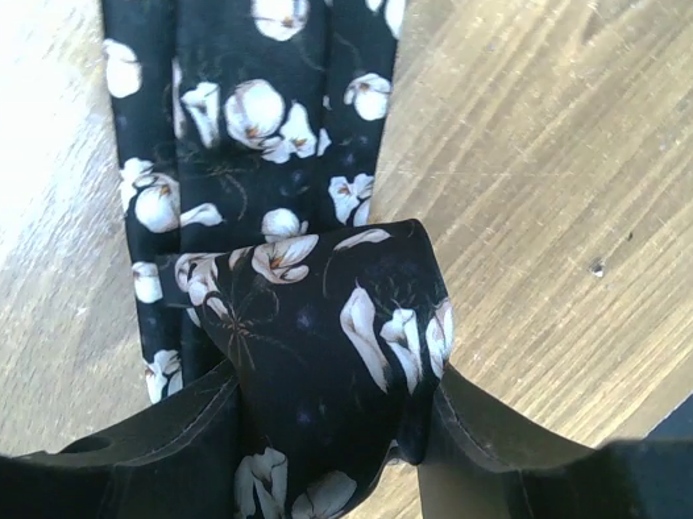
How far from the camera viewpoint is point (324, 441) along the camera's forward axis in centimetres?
9.8

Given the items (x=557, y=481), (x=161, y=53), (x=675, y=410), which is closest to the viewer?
(x=557, y=481)

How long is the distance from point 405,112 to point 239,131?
1.84 inches

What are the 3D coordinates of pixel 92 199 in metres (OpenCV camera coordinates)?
(-0.066, -0.015, 0.136)

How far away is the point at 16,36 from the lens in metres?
0.117

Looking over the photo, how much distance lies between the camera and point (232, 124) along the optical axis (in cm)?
13.0

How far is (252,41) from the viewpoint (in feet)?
0.405

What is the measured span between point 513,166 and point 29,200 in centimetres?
13.7

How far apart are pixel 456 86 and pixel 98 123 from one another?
0.094m

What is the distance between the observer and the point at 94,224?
139 mm

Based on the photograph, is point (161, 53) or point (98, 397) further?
point (98, 397)

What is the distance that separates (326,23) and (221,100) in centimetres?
3.1

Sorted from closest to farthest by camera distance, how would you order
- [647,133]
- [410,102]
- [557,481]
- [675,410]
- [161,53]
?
[557,481] → [161,53] → [410,102] → [647,133] → [675,410]

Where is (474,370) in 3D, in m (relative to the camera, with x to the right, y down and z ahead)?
(0.051, 0.044, 0.199)

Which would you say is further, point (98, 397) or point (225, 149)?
point (98, 397)

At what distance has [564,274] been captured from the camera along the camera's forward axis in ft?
0.618

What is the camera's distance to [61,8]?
11.6cm

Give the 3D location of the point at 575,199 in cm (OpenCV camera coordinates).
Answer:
(7.8, -2.0, 17.4)

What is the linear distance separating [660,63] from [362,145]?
100mm

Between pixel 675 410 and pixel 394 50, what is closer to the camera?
pixel 394 50

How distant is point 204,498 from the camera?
84 mm

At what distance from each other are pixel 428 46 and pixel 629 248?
112mm

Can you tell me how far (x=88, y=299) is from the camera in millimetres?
147
